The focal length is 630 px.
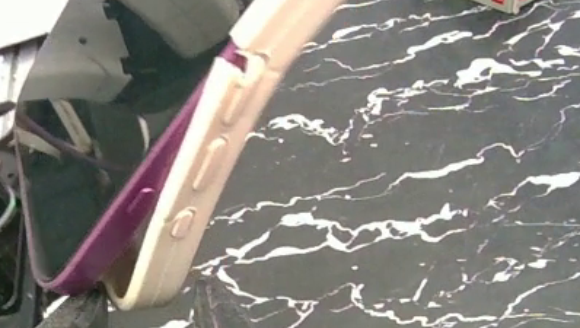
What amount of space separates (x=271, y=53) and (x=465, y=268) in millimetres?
321

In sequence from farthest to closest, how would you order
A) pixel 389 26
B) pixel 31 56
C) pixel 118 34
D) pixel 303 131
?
1. pixel 31 56
2. pixel 389 26
3. pixel 303 131
4. pixel 118 34

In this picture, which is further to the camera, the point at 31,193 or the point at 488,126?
the point at 488,126

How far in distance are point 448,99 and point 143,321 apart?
0.28 m

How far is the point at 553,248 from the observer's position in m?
0.39

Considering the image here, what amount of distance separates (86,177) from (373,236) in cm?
31.5

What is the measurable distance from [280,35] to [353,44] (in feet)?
1.63

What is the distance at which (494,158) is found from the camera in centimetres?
44.7

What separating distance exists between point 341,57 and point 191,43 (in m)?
0.47

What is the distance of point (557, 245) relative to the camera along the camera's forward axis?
1.274 feet

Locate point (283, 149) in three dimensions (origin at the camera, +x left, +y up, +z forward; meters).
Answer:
(0.007, 0.011, 0.491)

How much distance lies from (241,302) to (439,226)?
132mm

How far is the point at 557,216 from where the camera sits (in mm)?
404

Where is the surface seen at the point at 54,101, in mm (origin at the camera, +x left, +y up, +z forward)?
(52, 14, 135)

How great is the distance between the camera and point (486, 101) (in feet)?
1.61

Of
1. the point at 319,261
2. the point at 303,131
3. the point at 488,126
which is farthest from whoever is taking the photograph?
the point at 303,131

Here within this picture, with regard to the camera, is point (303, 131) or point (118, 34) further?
point (303, 131)

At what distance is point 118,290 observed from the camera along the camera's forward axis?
0.368 feet

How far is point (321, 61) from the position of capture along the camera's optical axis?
1.857 feet

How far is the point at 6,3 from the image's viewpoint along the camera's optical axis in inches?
26.16

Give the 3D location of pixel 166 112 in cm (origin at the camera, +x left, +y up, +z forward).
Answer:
(2.0, 0.8, 10.2)

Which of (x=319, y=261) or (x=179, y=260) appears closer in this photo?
(x=179, y=260)

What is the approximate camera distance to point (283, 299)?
388 millimetres
